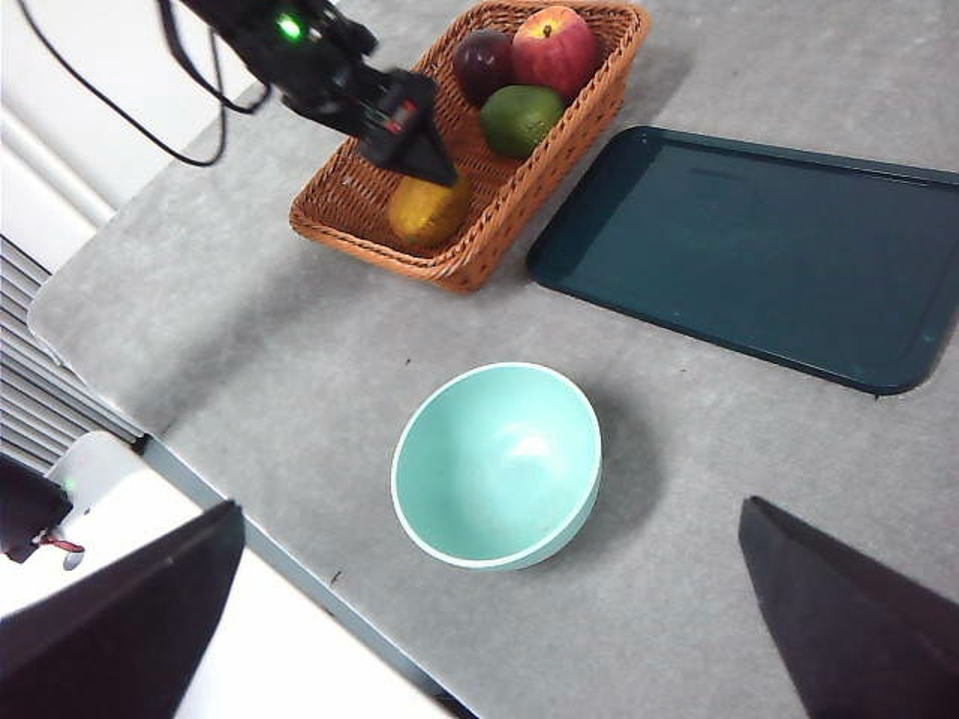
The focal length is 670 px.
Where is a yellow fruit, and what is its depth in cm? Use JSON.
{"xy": [427, 210], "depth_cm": 50.8}
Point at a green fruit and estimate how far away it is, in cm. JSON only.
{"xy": [523, 119], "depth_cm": 51.3}
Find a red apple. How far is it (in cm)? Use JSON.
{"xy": [555, 45], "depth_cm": 52.1}
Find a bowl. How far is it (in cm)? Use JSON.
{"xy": [498, 466], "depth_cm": 41.6}
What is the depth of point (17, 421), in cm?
140.0
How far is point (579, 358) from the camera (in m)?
0.448
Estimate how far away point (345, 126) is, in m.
0.438
